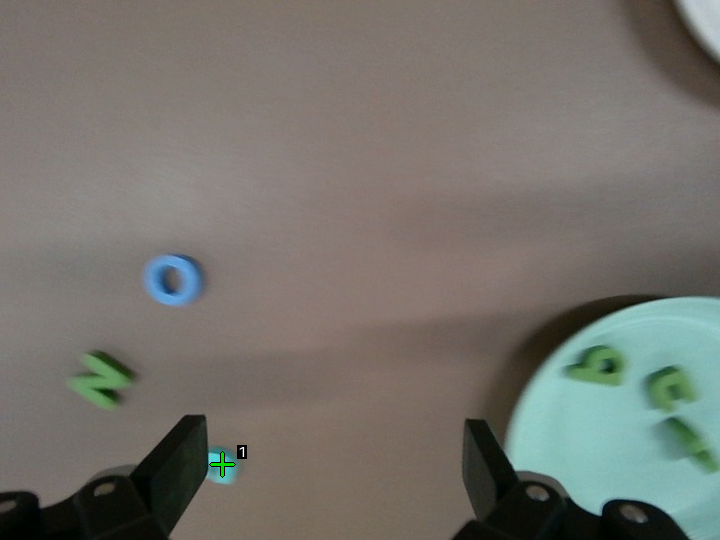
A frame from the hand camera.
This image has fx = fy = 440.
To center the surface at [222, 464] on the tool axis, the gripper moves 8.4 cm to the left and 7.6 cm down.
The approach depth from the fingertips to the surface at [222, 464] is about 11.9 cm.
